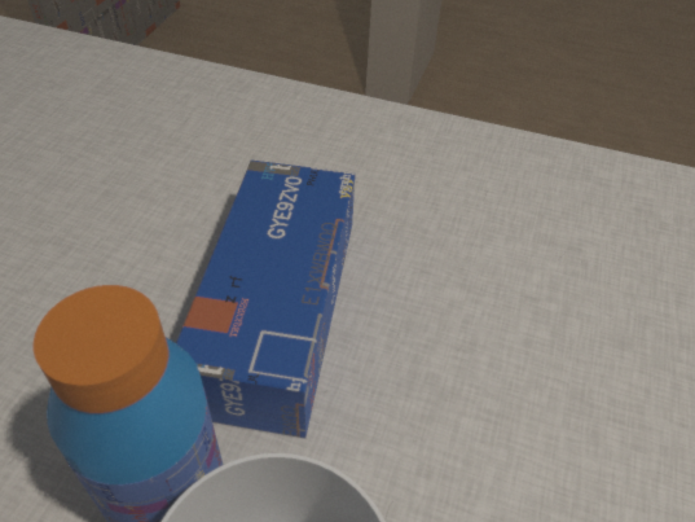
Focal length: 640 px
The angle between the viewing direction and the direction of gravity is 42 degrees.
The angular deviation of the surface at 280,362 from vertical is 90 degrees.
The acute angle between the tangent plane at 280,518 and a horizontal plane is 89 degrees.
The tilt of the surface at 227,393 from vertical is 0 degrees.
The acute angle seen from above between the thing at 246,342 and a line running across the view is 81 degrees.
